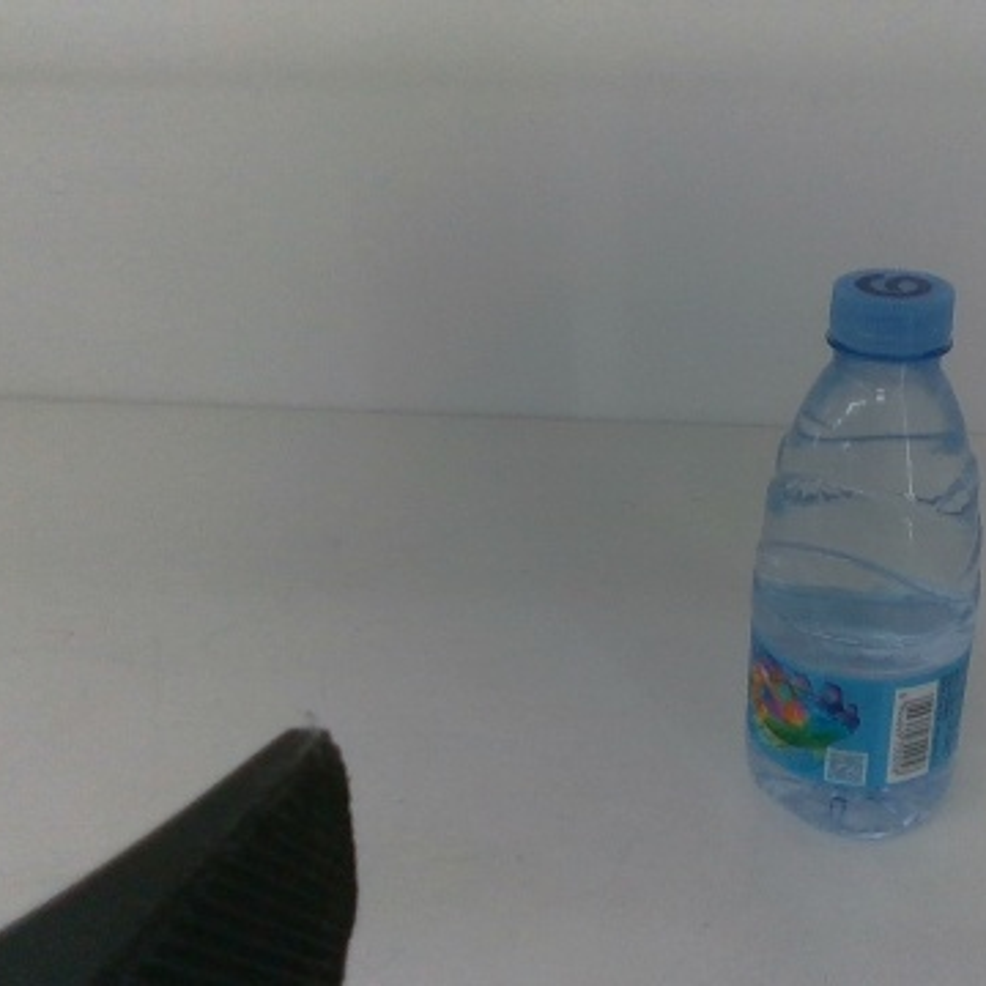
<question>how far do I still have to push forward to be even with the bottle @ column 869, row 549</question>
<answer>The axial distance from the jaws to the bottle @ column 869, row 549 is 21.4 cm.</answer>
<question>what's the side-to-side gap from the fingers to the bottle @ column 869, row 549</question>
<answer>The left/right gap between the gripper fingers and the bottle @ column 869, row 549 measures 4.9 cm right.</answer>
